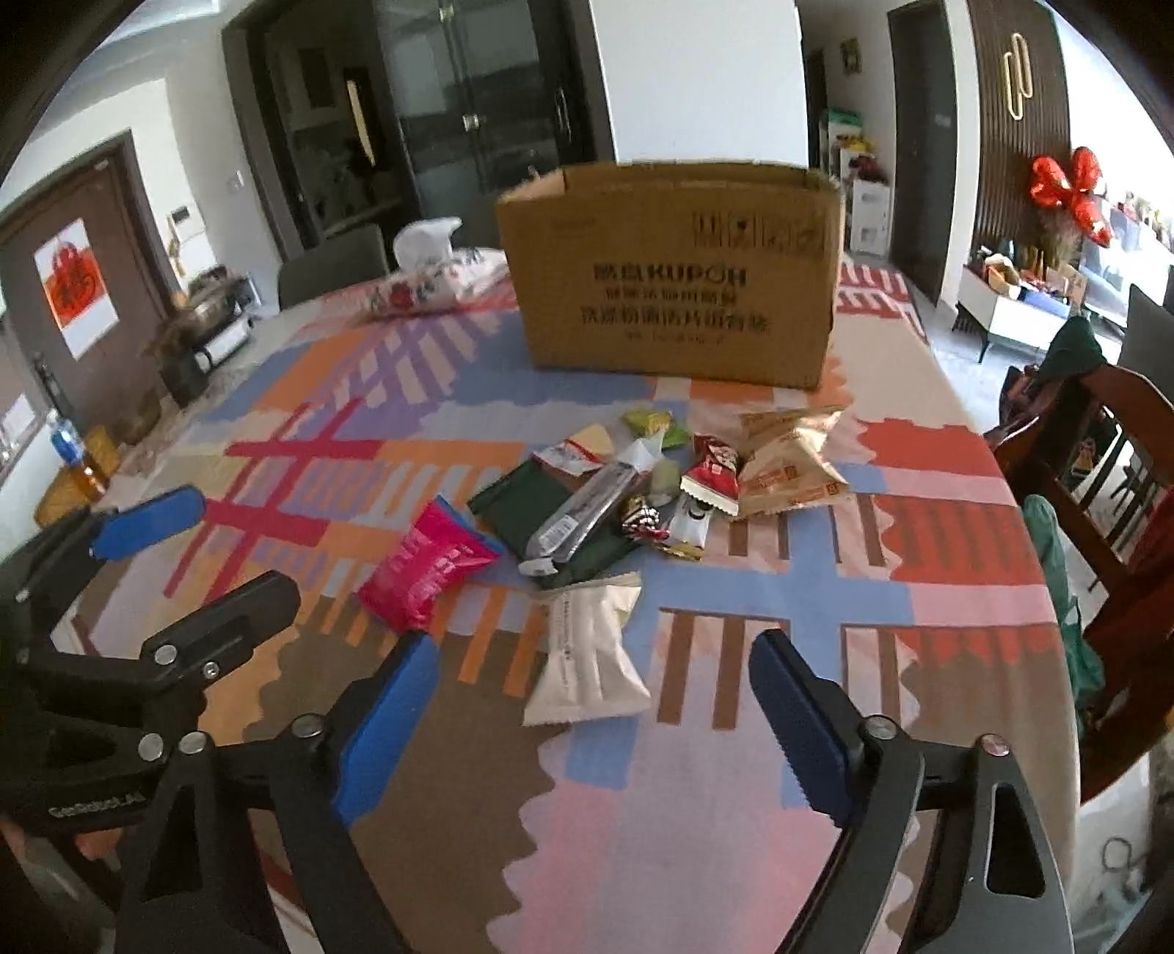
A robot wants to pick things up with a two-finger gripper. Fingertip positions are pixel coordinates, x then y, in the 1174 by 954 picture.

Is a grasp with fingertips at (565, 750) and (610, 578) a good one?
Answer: Yes

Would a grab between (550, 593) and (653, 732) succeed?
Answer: No

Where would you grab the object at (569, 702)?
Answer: [[531, 660], [658, 652]]

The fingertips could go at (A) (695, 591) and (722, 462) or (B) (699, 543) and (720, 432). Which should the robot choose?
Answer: B

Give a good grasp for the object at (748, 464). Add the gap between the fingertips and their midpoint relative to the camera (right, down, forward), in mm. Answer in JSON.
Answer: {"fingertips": [[717, 427], [845, 463]], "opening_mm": 83, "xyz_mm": [113, -37, 255]}

